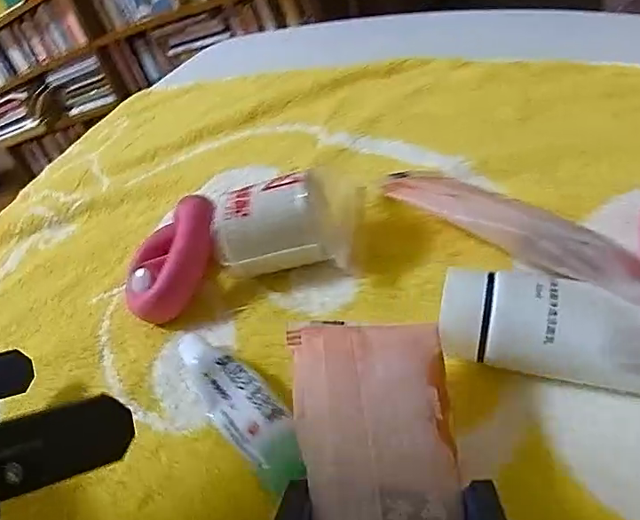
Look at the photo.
**Question:** Straight-line distance, the surface at (180, 456) to the pink sachet @ (377, 463)? Reply in plain English.
**Answer:** The segment joining the surface at (180, 456) and the pink sachet @ (377, 463) has a length of 3.4 in.

**Question:** What's the distance from my viewpoint to the pink sachet @ (377, 463)? Reply in plain English.
**Answer:** The camera is separated from the pink sachet @ (377, 463) by 4.4 in.

**Question:** Which has the lower depth value, the surface at (21, 38) or the surface at (368, 269)? Reply in plain English.
**Answer:** Checking the surface at (21, 38) against the surface at (368, 269), the one with less depth is the surface at (368, 269).

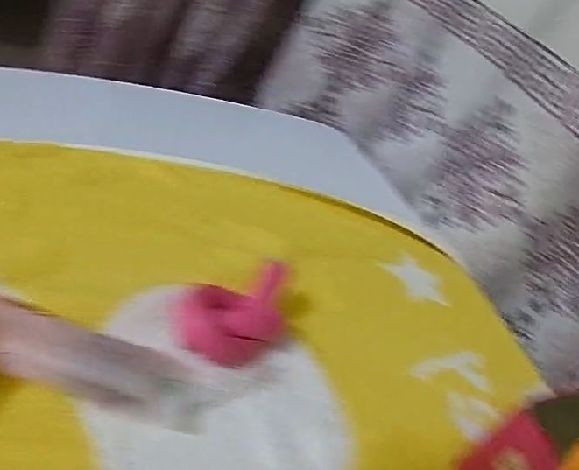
**Question:** Straight-line distance, the pinkish tube @ (83, 355) to the surface at (108, 300)? Reply in plain English.
**Answer:** The segment joining the pinkish tube @ (83, 355) and the surface at (108, 300) has a length of 1.9 in.

**Question:** What's the distance from my viewpoint to the pinkish tube @ (83, 355)? Reply in plain English.
**Answer:** The camera is separated from the pinkish tube @ (83, 355) by 8.6 in.

**Question:** Which has the lower depth value, the knotted pink toy @ (237, 318) or the surface at (409, 126)? Reply in plain English.
**Answer:** Checking the knotted pink toy @ (237, 318) against the surface at (409, 126), the one with less depth is the knotted pink toy @ (237, 318).

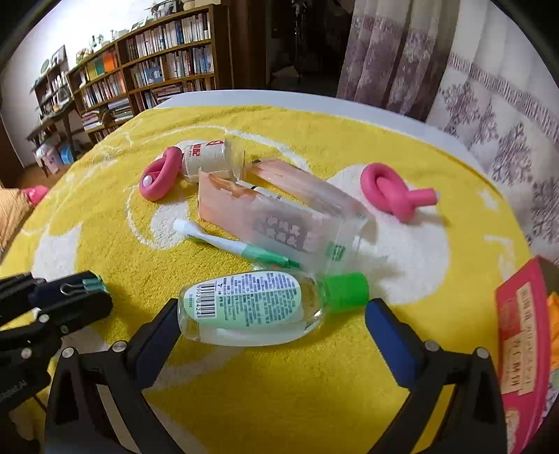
**Question:** Straight-line distance, the surface at (381, 308) to the knotted pink tube @ (392, 195)? Reply in plain English.
**Answer:** The segment joining the surface at (381, 308) and the knotted pink tube @ (392, 195) has a length of 4.1 in.

**Question:** What's the distance from my viewpoint to the knotted pink tube @ (392, 195)? Reply in plain English.
**Answer:** The camera is separated from the knotted pink tube @ (392, 195) by 6.2 in.

**Question:** Which has the lower depth value, the green cap @ (347, 293) or the surface at (395, 213)? Reply in plain English.
**Answer:** Checking the green cap @ (347, 293) against the surface at (395, 213), the one with less depth is the green cap @ (347, 293).

